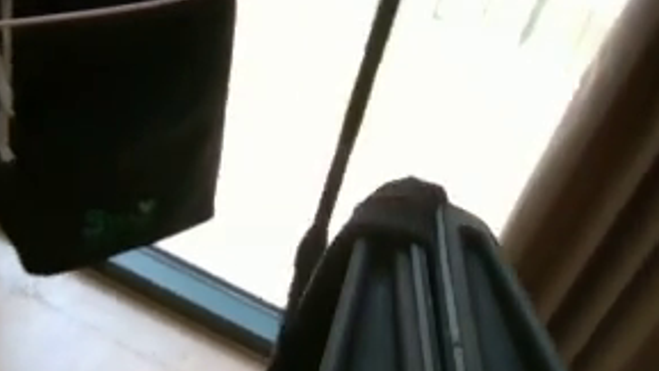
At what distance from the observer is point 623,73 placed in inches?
32.68

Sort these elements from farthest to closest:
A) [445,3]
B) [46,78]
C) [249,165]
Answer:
[249,165] > [445,3] > [46,78]

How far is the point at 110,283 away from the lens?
67.07 inches

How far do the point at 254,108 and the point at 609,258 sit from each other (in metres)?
0.77

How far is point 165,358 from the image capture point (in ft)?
5.18

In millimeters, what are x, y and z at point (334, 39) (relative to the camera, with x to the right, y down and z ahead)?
(8, -245, 1299)

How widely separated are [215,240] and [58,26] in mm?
1014

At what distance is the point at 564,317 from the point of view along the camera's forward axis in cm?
101.8

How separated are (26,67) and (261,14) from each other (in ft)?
2.08

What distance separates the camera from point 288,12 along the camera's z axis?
1311 mm

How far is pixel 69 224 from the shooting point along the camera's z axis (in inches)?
35.77

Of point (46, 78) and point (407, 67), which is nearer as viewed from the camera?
point (46, 78)

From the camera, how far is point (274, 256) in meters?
1.65

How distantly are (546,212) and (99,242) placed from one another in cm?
57.5

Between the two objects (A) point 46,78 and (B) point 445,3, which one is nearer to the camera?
(A) point 46,78

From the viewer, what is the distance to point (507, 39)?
1.15 meters

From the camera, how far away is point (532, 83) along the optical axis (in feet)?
3.85

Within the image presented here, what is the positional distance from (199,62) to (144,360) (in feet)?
3.05

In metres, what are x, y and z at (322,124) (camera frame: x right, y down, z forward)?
(-0.013, -0.111, 1.410)

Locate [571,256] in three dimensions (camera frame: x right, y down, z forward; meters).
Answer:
(0.320, 0.095, 0.968)

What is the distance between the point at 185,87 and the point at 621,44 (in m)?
0.48

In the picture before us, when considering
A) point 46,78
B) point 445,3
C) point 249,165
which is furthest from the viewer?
point 249,165

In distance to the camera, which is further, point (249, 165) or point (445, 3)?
point (249, 165)
